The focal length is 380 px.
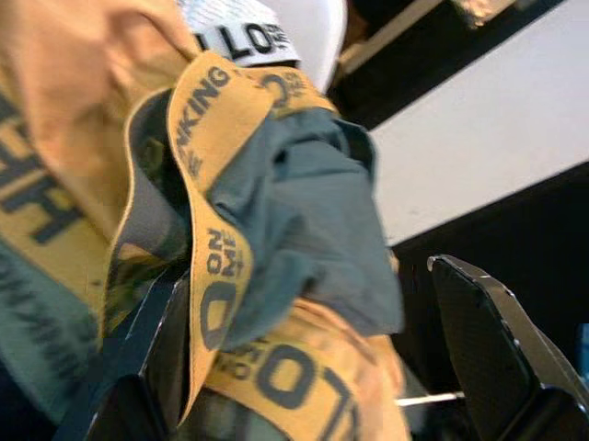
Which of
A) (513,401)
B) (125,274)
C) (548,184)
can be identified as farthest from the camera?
(548,184)

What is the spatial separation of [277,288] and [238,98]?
7.0cm

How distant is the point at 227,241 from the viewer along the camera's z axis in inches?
4.21

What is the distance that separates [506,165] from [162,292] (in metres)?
1.042

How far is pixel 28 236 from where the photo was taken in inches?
3.81

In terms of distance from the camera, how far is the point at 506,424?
7.1cm

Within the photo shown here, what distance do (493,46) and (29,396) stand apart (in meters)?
1.023

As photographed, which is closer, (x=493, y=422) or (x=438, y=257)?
(x=493, y=422)

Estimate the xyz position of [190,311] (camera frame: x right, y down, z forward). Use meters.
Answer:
(-0.026, 0.023, 0.090)

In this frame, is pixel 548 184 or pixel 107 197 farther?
pixel 548 184

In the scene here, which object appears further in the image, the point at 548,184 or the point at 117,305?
the point at 548,184

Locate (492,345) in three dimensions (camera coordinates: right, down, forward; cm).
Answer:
(4.1, 2.7, 7.7)

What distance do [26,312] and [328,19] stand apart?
372 mm

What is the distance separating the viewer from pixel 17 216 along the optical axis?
98 millimetres

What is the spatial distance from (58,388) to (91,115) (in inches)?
3.07

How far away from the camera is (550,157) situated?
897 mm

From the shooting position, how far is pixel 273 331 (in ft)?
0.406

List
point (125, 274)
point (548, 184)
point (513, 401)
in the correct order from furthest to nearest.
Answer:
point (548, 184)
point (125, 274)
point (513, 401)

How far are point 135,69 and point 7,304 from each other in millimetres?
82

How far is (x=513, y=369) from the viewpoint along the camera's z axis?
0.070 meters

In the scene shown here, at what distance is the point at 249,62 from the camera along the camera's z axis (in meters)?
0.221

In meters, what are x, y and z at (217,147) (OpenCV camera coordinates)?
(-0.027, -0.023, 0.124)

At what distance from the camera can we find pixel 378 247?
0.180 m
